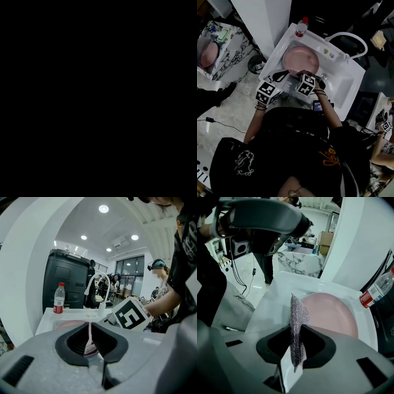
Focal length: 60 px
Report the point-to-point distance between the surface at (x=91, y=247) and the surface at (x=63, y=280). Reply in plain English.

Around 19.3 feet.

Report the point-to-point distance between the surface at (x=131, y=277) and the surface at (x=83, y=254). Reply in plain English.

Around 15.9 feet.

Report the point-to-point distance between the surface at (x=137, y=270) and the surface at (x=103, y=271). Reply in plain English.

Around 11.1 feet.

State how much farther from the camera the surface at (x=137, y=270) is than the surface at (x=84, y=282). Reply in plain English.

The surface at (x=137, y=270) is farther by 11.4 feet.

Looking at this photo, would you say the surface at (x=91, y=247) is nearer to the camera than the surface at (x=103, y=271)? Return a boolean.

true

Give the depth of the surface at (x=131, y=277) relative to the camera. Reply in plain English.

Roughly 15.2 feet from the viewpoint.

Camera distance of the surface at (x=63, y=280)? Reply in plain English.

Close to 1.8 feet.

